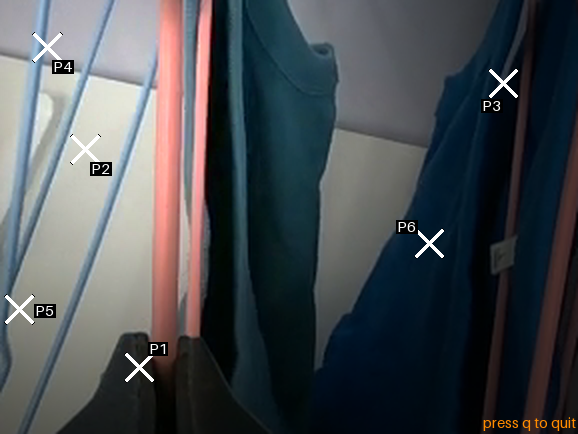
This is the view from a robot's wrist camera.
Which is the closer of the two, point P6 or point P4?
Point P6
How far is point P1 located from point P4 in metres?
0.675 meters
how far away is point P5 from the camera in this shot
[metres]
0.633 meters
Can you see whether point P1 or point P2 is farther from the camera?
Point P2
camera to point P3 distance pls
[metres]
0.348 meters
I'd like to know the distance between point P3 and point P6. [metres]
0.122 meters
